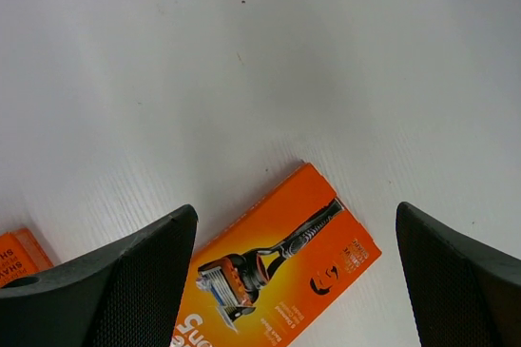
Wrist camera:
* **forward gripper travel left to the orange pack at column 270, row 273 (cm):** 3.7
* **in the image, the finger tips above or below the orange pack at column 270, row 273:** above
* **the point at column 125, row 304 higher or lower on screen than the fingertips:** lower
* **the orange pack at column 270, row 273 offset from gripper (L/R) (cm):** 1.8 left
